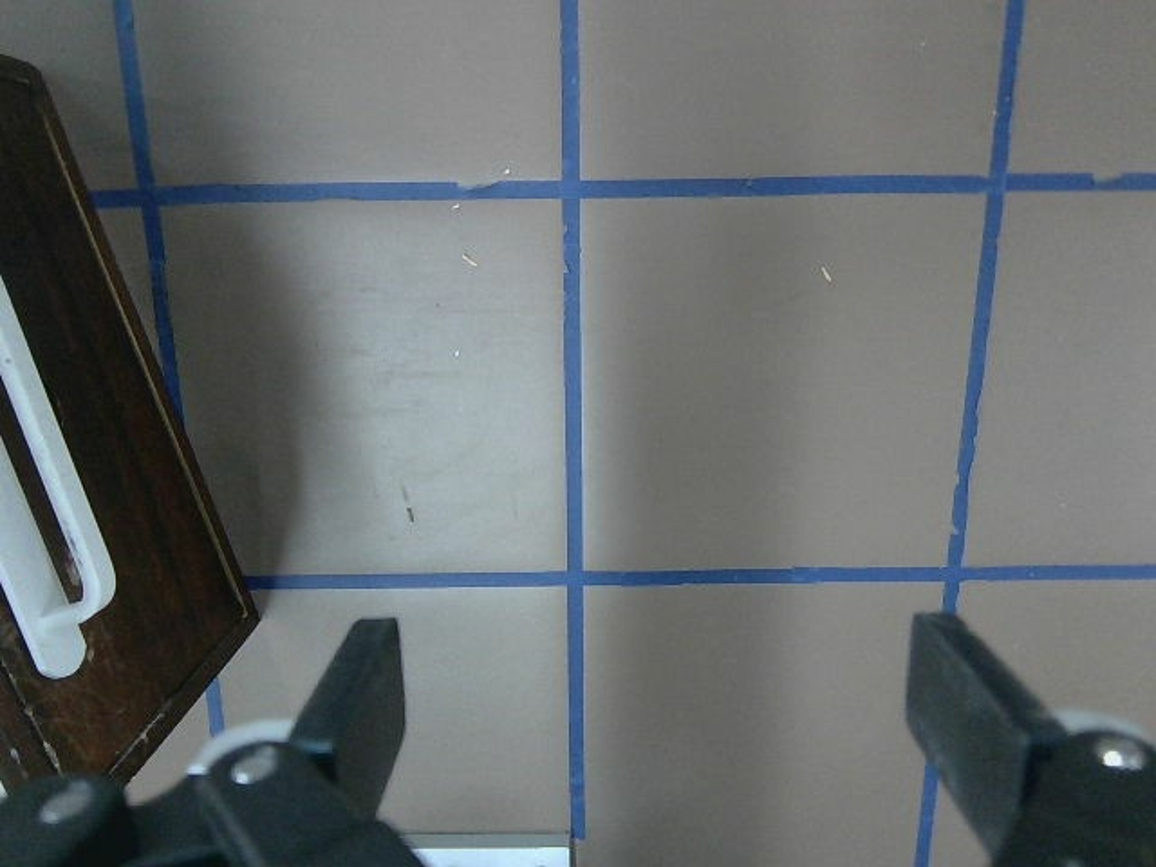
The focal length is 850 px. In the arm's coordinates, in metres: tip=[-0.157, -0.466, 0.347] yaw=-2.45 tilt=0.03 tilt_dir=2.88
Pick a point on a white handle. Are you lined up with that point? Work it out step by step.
White handle: pixel (49, 622)
Going straight down, the gripper lands at: (615, 361)
Gap right in the image ~ -0.238 m
Gap up in the image ~ -0.078 m
Image right, in the arm's axes = (cos(yaw), sin(yaw)) = (cos(-2.45), sin(-2.45)) = (-0.770, -0.638)
Image up, in the arm's axes = (-sin(yaw), cos(yaw)) = (0.638, -0.770)
Move = gap right * image right + gap up * image up = -0.238 * (-0.770, -0.638) + (-0.078) * (0.638, -0.770) = (0.133, 0.212) m
Goal = tip + move = (-0.157, -0.466) + (0.133, 0.212) = (-0.024, -0.254) m
Distance to move = sqrt(0.133**2 + 0.212**2) = 0.250 m
Lined up (within 0.02 m)? 0.250 >= 0.02, so no
